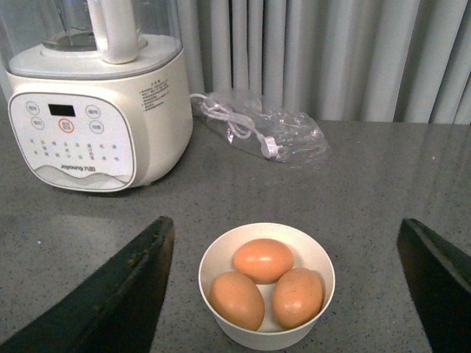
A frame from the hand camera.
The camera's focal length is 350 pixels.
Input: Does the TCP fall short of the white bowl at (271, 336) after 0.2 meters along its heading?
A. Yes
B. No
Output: B
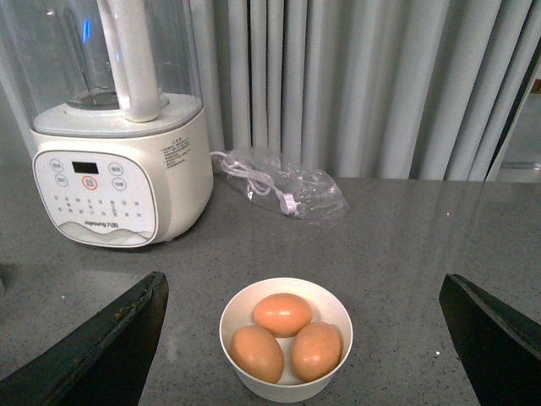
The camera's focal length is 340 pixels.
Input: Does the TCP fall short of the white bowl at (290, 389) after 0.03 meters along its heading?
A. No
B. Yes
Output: B
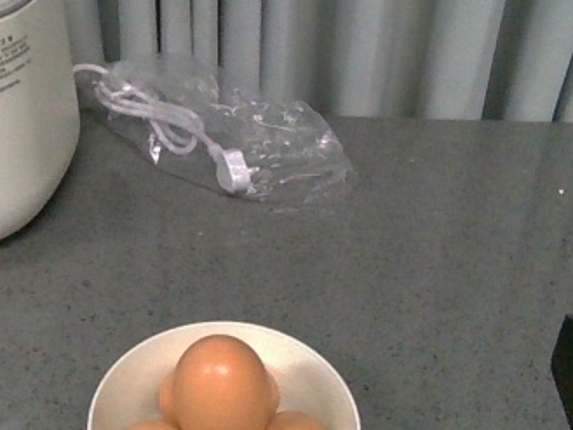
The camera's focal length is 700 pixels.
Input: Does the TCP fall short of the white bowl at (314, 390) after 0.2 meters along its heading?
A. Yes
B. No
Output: B
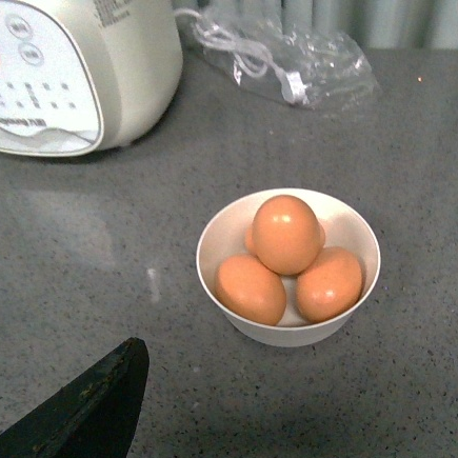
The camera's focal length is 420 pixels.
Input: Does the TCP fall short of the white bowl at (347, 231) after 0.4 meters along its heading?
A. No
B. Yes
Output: A
